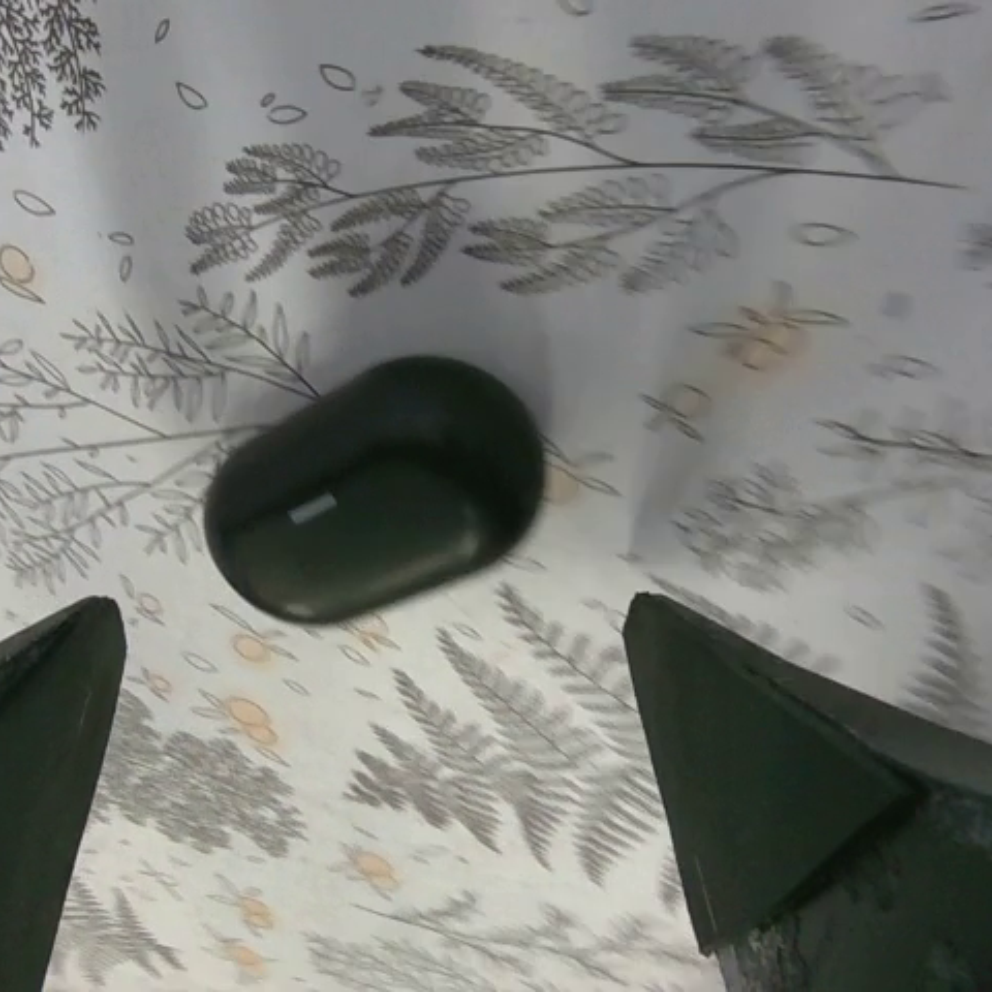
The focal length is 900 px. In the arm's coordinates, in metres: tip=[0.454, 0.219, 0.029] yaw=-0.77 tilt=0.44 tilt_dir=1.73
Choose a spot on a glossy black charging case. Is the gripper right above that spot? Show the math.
Glossy black charging case: at (373, 501)
Going straight down, the gripper lands at: (382, 600)
Offset right in the picture ≈ -0.001 m
Offset up in the picture ≈ 0.020 m
Picture right, in the arm's axes = (cos(yaw), sin(yaw)) = (cos(-0.77), sin(-0.77)) = (0.718, -0.696)
Picture up, in the arm's axes = (-sin(yaw), cos(yaw)) = (0.696, 0.718)
Move = offset right × picture right + offset up × picture up = -0.001 × (0.718, -0.696) + 0.020 × (0.696, 0.718) = (0.013, 0.015) m
Goal = tip + move = (0.454, 0.219) + (0.013, 0.015) = (0.467, 0.234) m
Length of the move = √(0.013² + 0.015²) = 0.01985 m
Lined up (within 0.02 m)? 0.01985 < 0.02, so yes
